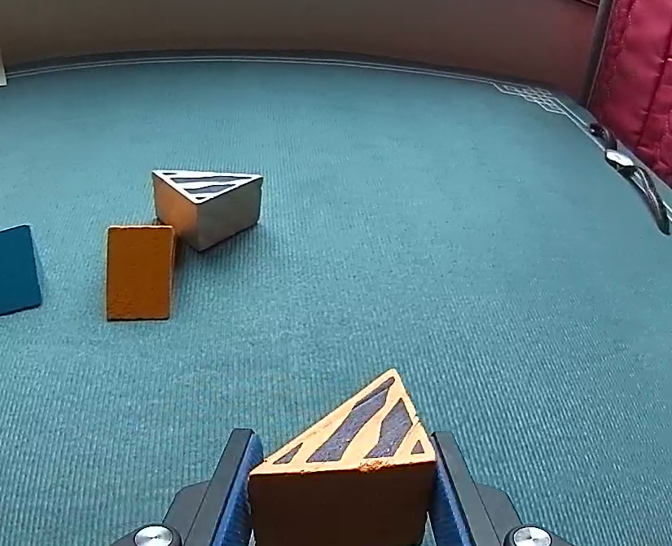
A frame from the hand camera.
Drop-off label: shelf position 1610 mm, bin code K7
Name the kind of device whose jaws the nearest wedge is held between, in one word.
gripper
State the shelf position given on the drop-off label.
1610 mm
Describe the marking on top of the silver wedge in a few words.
dark zebra-like stripes
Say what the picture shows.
A gripper holds a striped triangular block above a teal surface, with a silver striped wedge, an orange block and part of a blue block further back.
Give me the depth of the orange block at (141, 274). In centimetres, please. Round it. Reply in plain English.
In this image, the depth of the orange block at (141, 274) is roughly 21 centimeters.
